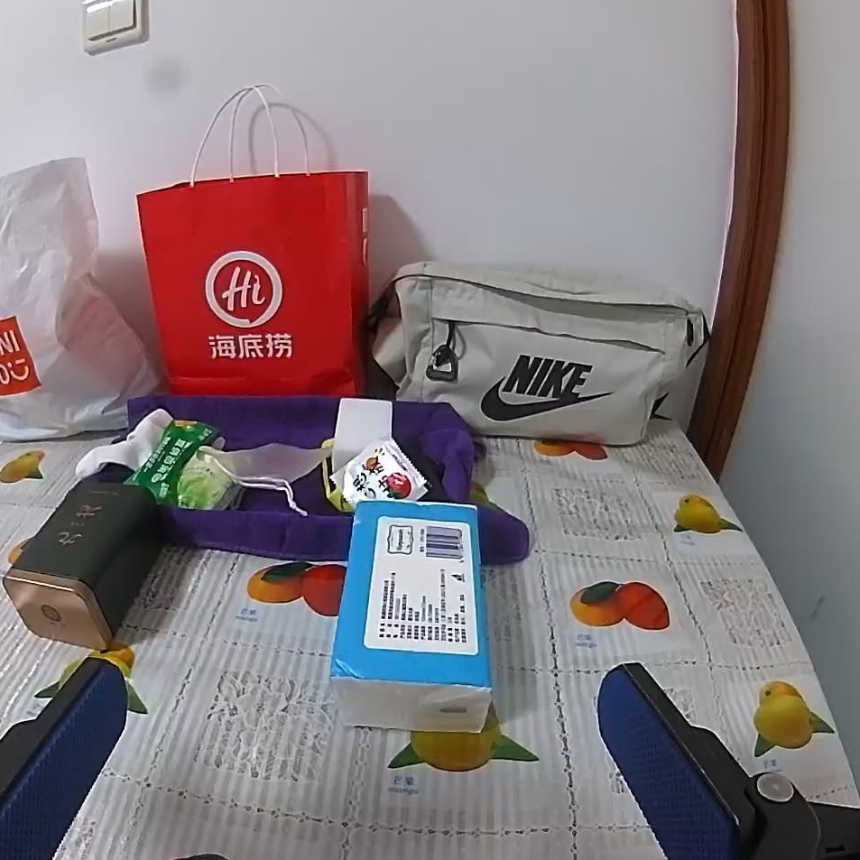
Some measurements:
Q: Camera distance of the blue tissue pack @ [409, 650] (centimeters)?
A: 29.9 centimeters
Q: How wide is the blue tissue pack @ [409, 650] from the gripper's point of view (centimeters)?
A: 8.6 centimeters
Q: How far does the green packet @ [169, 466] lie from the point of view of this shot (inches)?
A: 18.8 inches
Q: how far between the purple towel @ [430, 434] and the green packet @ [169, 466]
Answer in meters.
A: 0.247 meters
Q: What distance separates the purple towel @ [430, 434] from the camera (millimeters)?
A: 532 millimeters
